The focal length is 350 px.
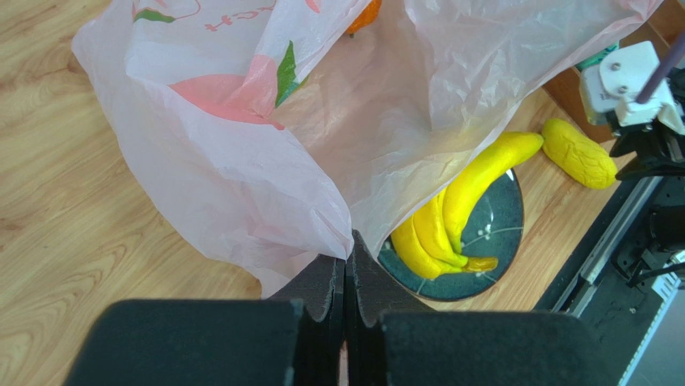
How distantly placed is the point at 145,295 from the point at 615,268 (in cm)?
58.6

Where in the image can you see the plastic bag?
(242,161)

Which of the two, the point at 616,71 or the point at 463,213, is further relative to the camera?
the point at 463,213

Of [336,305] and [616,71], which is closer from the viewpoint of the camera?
[336,305]

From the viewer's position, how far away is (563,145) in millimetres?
448

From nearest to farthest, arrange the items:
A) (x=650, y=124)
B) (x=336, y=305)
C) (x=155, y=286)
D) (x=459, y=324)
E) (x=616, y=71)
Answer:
(x=459, y=324) → (x=336, y=305) → (x=616, y=71) → (x=650, y=124) → (x=155, y=286)

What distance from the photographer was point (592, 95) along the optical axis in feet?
0.838

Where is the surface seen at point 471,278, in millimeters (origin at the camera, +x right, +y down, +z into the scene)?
(144, 95, 400)

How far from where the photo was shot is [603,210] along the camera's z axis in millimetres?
495

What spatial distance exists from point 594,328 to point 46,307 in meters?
0.620

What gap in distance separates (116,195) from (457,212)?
0.335 m

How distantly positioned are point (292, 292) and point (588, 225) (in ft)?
1.744

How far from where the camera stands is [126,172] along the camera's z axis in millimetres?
339

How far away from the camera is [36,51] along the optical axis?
13.13 inches

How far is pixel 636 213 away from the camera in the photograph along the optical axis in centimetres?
50.2

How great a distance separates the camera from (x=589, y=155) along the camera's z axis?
44.2 centimetres

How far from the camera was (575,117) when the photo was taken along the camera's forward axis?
49.4cm

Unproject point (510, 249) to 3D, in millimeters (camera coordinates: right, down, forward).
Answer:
(196, 63, 414)
